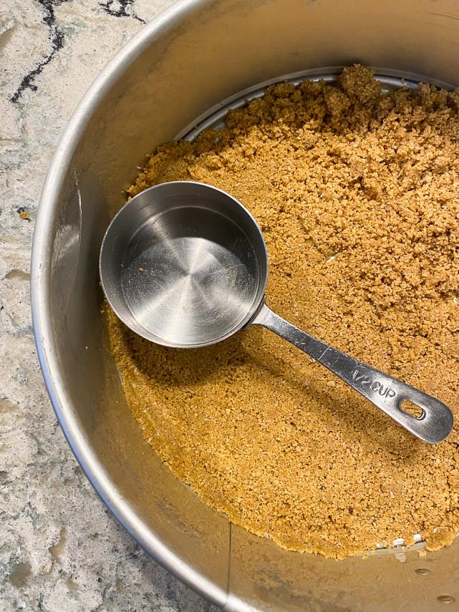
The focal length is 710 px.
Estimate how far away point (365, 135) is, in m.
0.322
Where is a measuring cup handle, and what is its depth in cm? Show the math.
Location: (369, 381)
Endpoints: (257, 312), (449, 432)
Span in the image = √((449 − 257)² + (432 − 312)²) = 226 px
Real span ≈ 9.4 cm
Distance from the camera = focal length × real span / span in the image = 710 × 9.4 / 226 = 29.5 cm
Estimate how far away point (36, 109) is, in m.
0.327
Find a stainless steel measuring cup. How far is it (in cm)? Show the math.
Location: (223, 290)
Endpoints: (114, 218), (449, 433)
Span in the image = √((449 − 114)² + (433 − 218)²) = 398 px
Real span ≈ 17.6 cm
Distance from the camera = focal length × real span / span in the image = 710 × 17.6 / 398 = 31.4 cm
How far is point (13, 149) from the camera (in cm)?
32.6
